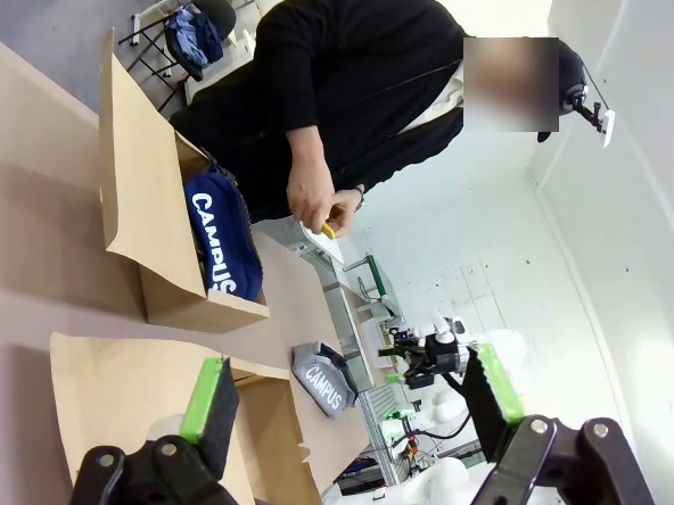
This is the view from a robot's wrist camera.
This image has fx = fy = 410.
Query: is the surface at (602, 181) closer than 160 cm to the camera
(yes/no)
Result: no
